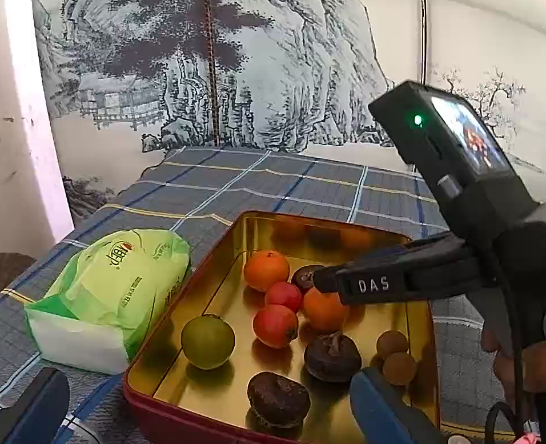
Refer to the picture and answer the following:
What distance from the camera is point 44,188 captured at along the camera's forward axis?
935mm

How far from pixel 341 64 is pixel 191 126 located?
15.39 inches

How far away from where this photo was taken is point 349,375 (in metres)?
0.219

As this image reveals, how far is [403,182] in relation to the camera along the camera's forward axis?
0.638 meters

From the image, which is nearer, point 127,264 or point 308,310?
point 127,264

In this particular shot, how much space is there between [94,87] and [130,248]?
0.741m

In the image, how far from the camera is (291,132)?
0.828 m

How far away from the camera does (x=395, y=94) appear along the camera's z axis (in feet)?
0.505

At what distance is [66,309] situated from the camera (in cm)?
20.1

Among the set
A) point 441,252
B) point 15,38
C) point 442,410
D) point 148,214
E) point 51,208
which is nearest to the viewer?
point 441,252

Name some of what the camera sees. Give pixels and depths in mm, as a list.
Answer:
- green tissue pack [110,300]: 212 mm
- painted screen [213,26]: 716 mm
- green fruit [207,341]: 219 mm

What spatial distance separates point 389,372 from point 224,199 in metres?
0.357

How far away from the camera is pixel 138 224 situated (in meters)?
0.437

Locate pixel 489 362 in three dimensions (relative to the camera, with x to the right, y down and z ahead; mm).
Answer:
(194, 110, 246)

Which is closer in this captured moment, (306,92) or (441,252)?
(441,252)

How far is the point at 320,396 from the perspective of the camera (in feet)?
0.724

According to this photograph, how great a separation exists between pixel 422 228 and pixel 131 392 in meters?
0.418

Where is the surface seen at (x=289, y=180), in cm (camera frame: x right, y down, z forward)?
(2.9, -7.1, 60.0)
